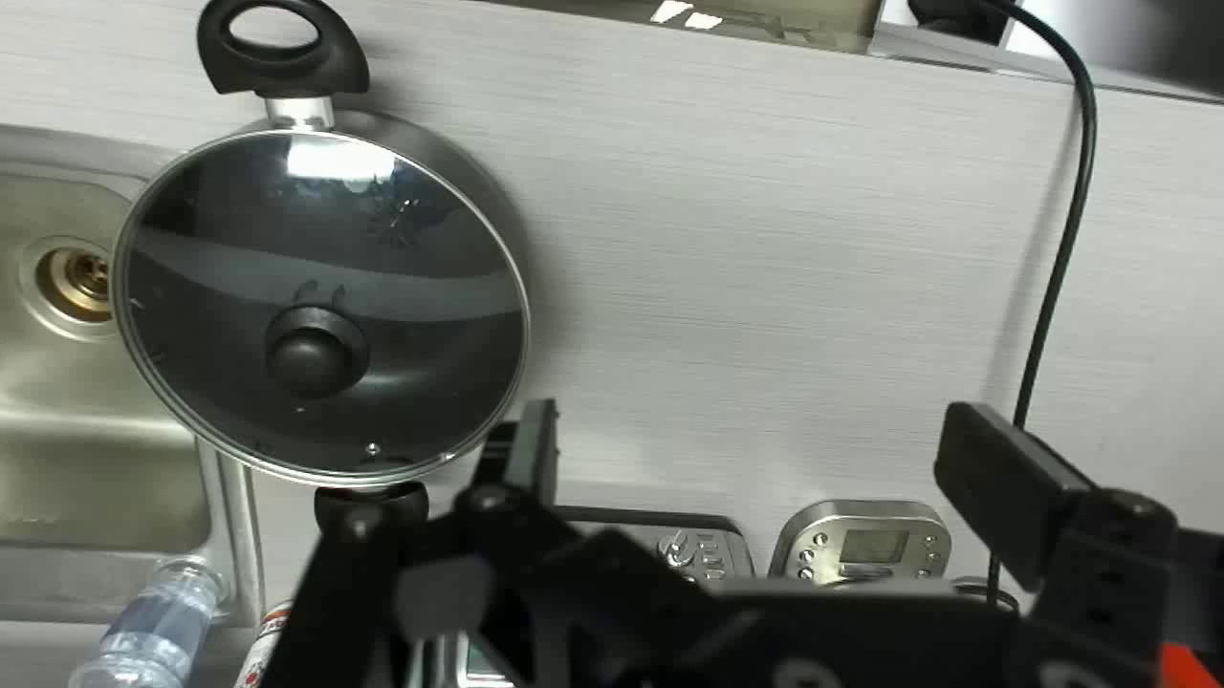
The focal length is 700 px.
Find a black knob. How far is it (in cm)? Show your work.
Location: (316, 342)
Endpoints: (316, 307), (316, 398)
Span in the image = 398 - 307 = 91 px
Real span ~ 5.2 cm
Distance from the camera = focal length * real span / span in the image = 700 * 5.2 / 91 = 40.0 cm
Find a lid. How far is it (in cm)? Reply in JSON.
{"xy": [320, 304], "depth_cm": 41.2}
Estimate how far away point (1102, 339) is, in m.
0.588
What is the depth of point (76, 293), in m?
0.737
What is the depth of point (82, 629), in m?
0.693
